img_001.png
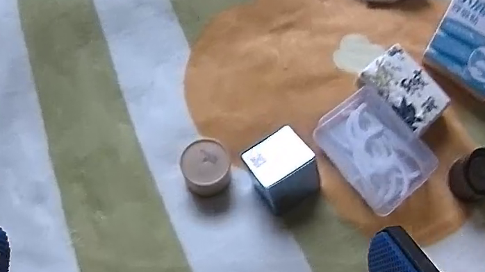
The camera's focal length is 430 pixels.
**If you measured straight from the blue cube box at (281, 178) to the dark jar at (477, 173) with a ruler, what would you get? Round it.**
14 centimeters

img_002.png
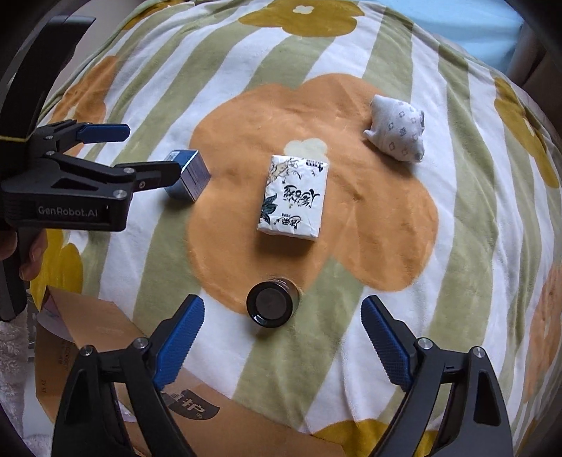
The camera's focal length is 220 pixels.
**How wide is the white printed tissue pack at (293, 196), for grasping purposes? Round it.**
5 centimeters

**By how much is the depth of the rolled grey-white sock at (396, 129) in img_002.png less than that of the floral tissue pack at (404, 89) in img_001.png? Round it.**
12 centimeters

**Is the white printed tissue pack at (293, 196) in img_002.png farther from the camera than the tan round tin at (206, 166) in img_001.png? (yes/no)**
no

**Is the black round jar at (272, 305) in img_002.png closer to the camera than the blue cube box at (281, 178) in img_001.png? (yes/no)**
yes

